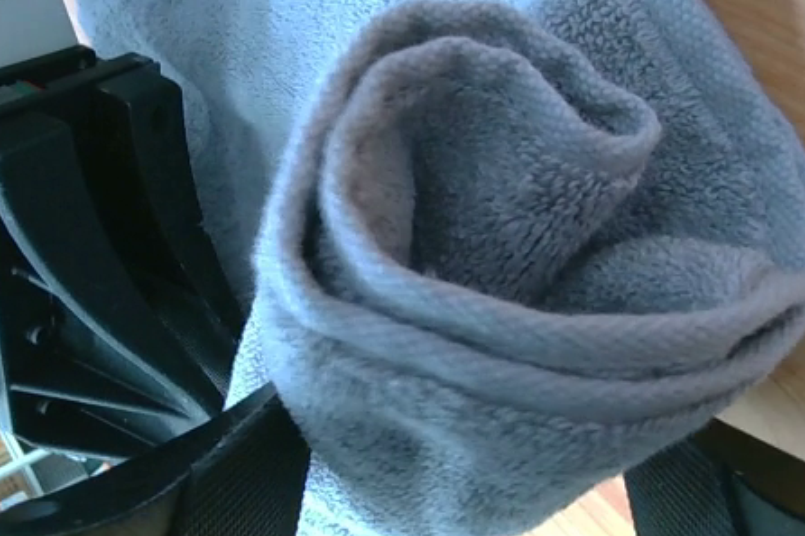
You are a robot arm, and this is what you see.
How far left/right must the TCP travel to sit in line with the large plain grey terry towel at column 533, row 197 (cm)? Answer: Maybe 1 centimetre to the right.
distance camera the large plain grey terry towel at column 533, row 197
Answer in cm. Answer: 11 centimetres.
